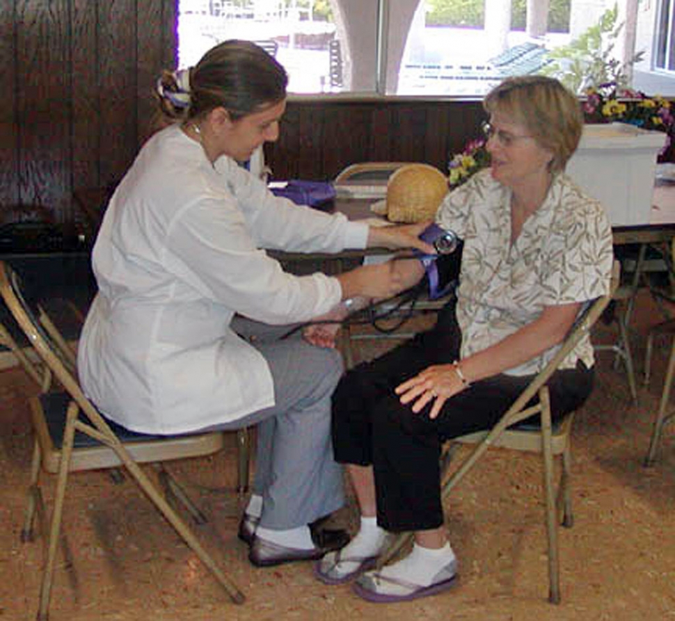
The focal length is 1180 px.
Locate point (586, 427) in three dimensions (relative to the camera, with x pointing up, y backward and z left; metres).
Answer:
(-0.39, -3.88, -0.82)

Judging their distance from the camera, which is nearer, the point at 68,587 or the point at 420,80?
the point at 68,587

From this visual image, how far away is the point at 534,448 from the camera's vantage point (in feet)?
9.12

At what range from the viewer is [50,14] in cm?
478

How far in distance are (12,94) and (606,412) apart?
268cm

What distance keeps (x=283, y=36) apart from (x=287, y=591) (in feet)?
11.1

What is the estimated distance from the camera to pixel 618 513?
10.8 feet

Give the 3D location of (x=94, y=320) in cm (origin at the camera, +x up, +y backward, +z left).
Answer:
(-2, -268, 55)

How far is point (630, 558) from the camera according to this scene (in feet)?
10.00

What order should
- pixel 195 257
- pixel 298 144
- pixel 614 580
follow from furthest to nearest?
pixel 298 144 > pixel 614 580 > pixel 195 257

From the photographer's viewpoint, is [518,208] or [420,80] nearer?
[518,208]

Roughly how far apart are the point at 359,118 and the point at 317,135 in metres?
0.22

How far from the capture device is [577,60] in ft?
19.7

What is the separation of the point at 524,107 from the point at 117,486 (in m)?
1.61

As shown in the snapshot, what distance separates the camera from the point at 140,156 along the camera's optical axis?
8.55 feet

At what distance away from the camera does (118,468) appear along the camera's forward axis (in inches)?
132

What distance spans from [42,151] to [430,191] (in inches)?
89.8

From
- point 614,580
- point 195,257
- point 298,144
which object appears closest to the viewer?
point 195,257

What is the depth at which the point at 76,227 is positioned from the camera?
5082mm

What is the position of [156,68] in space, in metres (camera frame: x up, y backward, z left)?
(1.02, -4.96, 0.76)

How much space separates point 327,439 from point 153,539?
60 cm

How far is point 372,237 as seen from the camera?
303cm

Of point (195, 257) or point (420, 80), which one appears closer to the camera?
point (195, 257)
